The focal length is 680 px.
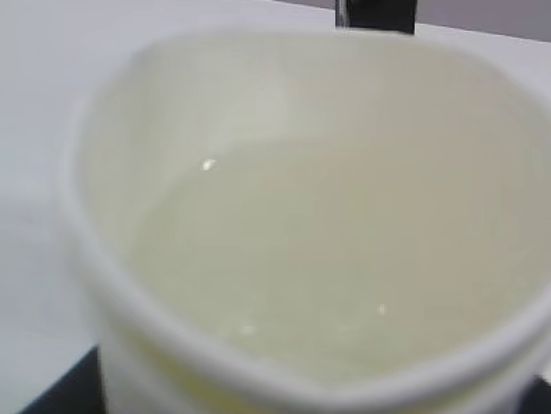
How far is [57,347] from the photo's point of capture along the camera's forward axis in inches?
9.32

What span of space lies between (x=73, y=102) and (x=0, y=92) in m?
0.04

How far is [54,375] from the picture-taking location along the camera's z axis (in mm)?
227

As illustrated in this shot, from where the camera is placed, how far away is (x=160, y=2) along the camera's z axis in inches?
19.92

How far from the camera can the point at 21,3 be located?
47.9 centimetres

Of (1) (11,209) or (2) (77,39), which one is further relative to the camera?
(2) (77,39)

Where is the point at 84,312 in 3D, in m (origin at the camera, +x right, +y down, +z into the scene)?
(-0.069, 0.038, 0.250)

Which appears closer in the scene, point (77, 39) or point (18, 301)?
point (18, 301)

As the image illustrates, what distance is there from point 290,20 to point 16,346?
0.33 metres

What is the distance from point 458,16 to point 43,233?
157.6cm

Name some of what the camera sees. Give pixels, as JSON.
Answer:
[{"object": "cup", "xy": [329, 286]}]

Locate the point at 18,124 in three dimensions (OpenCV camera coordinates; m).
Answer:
(-0.131, -0.042, 0.351)

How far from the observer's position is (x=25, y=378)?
22.6 centimetres

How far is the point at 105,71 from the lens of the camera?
40.6 centimetres

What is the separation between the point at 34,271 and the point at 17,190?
5.6 centimetres

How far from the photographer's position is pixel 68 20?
464 millimetres

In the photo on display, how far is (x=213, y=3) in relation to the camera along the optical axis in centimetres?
51.2

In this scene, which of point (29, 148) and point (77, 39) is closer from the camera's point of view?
point (29, 148)
